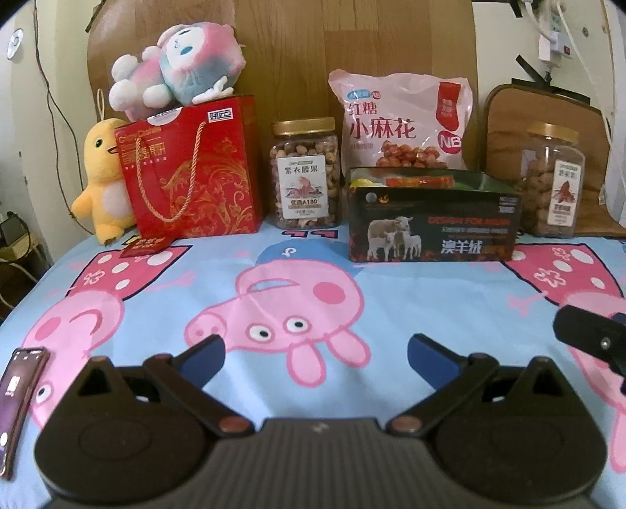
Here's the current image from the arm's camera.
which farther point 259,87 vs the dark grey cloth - not in this picture
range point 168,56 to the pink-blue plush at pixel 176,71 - 3.9 cm
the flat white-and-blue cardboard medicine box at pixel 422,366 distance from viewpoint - not in frame
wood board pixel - 352,51
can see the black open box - yes
